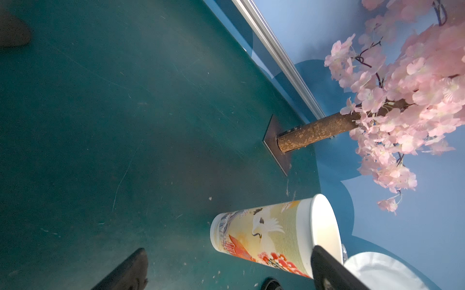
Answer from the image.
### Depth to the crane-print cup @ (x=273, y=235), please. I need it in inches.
7.1 inches.

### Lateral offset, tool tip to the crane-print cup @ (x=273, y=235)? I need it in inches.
Right 1.9 inches.

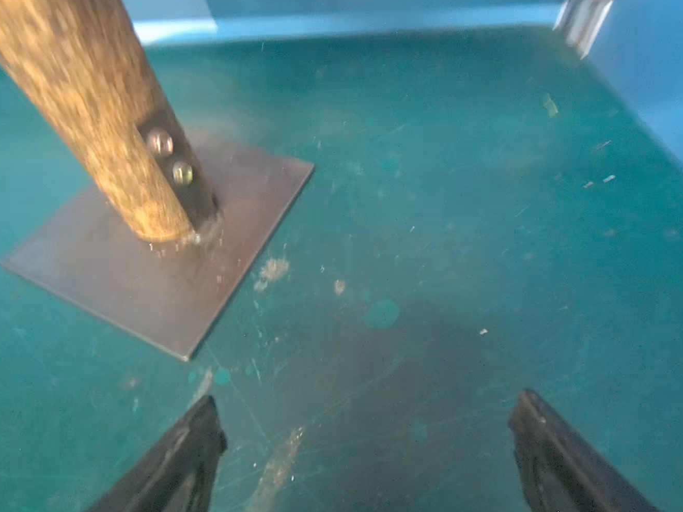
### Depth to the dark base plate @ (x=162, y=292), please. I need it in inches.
8.2 inches.

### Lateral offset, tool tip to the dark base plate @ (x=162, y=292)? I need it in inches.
Left 4.8 inches.

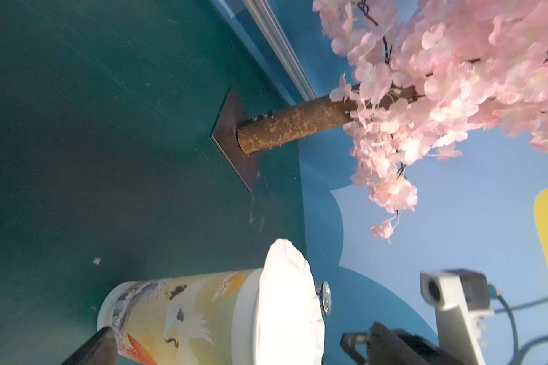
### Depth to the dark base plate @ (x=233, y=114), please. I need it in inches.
18.5 inches.

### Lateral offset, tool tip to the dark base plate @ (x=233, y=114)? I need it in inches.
Left 0.8 inches.

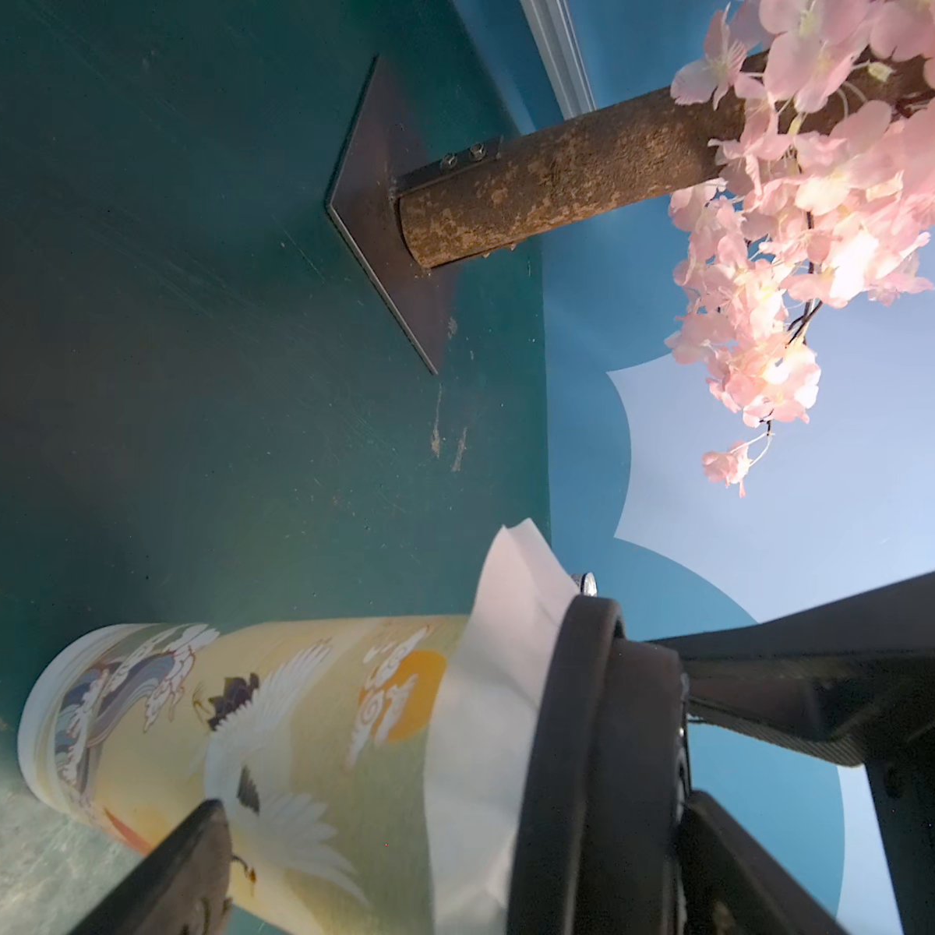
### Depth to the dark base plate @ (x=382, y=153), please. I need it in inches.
13.4 inches.

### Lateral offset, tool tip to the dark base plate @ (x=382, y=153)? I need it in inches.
Left 1.9 inches.

